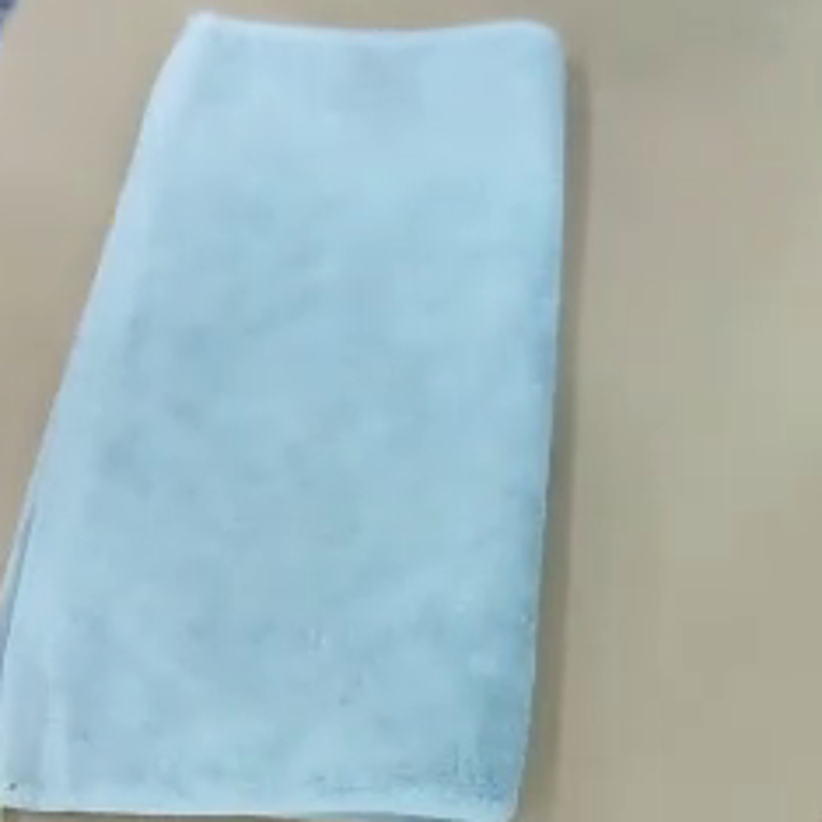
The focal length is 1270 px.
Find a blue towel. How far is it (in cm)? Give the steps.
Pixel: (306, 438)
Edge pixels: (42, 438), (551, 480)
Apparent size = √((551 - 42)² + (480 - 438)²) = 511 px
Real size ≈ 18.0 cm
Depth = focal length × real size / apparent size = 1270 × 18.0 / 511 = 44.7 cm
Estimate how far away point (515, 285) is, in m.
0.469
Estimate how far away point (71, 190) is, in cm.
48.3
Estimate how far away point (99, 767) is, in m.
0.375
